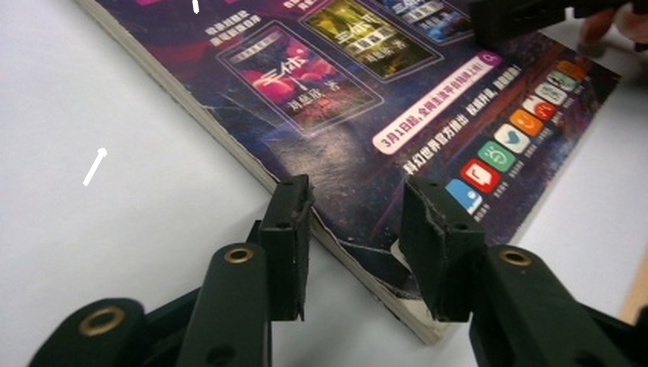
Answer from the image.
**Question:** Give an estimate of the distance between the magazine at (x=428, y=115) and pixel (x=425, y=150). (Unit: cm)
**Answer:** ~2.2 centimetres

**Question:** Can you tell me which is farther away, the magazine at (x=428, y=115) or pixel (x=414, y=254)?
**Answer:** The magazine at (x=428, y=115)

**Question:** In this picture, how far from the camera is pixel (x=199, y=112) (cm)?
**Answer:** ~15.0 centimetres

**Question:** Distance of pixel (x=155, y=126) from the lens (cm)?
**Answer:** ~15.1 centimetres

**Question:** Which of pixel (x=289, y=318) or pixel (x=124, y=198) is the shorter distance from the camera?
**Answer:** Pixel (x=289, y=318)

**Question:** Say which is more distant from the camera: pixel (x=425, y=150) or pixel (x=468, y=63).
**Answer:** Pixel (x=468, y=63)

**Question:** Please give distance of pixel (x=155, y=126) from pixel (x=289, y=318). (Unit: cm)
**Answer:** ~11.7 centimetres

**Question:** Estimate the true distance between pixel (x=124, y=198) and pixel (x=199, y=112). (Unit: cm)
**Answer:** ~4.8 centimetres

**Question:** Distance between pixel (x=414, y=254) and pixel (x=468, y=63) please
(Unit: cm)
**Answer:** ~14.1 centimetres

